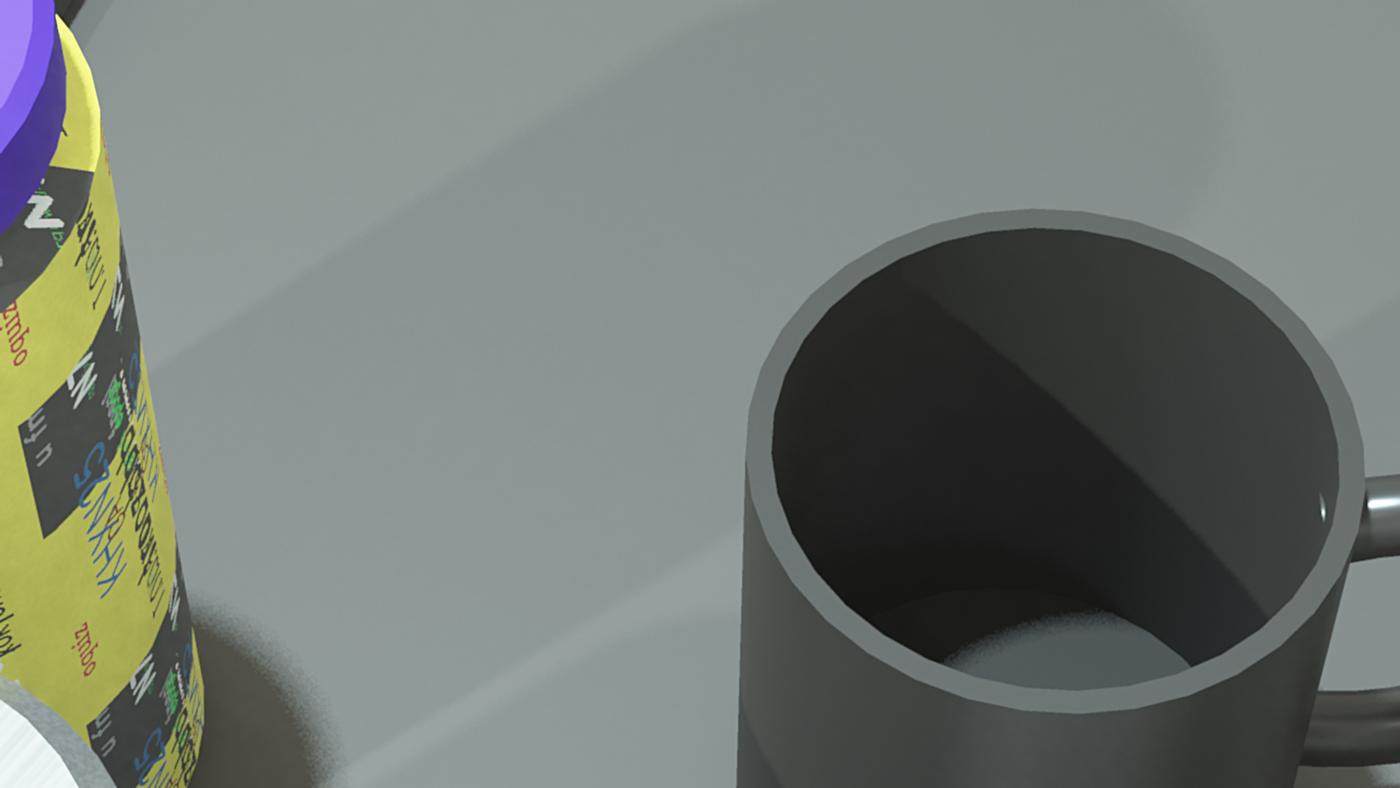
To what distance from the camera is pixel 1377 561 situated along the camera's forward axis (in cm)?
54.9

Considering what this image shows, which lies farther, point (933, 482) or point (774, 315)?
point (774, 315)

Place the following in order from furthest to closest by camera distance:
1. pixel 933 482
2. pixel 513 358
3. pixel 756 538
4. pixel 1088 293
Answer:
pixel 513 358 → pixel 933 482 → pixel 1088 293 → pixel 756 538

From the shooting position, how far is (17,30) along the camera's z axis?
0.41 meters

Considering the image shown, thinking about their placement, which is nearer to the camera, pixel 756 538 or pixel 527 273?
pixel 756 538

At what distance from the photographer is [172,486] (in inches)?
21.84

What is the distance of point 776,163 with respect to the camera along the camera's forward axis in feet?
1.94

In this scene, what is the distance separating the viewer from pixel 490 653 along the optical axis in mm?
539

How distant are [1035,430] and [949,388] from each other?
1.6 cm

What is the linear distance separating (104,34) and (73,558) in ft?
0.55

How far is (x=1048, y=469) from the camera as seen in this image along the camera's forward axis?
517 mm

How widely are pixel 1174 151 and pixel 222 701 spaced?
16.9 centimetres

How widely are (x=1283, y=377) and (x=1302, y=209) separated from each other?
0.12 metres

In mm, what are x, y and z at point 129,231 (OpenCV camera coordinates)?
(-85, -24, 582)

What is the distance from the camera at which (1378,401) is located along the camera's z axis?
56.5cm

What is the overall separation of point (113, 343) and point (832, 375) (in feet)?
0.30

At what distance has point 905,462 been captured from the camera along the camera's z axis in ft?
1.68

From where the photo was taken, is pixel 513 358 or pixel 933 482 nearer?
pixel 933 482

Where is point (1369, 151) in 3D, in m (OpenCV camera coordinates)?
(0.102, -0.037, 0.593)

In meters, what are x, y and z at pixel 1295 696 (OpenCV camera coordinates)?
(0.070, 0.036, 0.459)

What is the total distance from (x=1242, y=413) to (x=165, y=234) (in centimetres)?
17.8

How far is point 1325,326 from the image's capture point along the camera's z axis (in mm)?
573

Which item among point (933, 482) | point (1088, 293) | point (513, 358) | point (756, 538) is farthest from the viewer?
point (513, 358)
